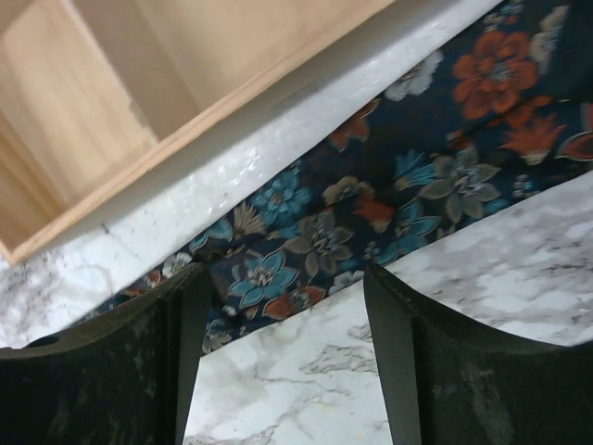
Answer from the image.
Query: What distance is the spot at x=281, y=190 from the camera at in millimeters? Tell me briefly.
Result: Depth: 183 mm.
Query: Give me the range from the camera to the spot at x=463, y=196. I need it in millimeters. Tell me briefly.
Result: I'd say 162 mm.
Query: How much distance lies between the spot at x=463, y=196 and the spot at x=88, y=201, point to point in millimeters? Tell me briefly.
Result: Estimated: 166 mm.
Query: What's the distance from my viewpoint to the spot at x=384, y=284 in millimeters? Tell me briefly.
Result: The camera is 114 mm from the spot at x=384, y=284.
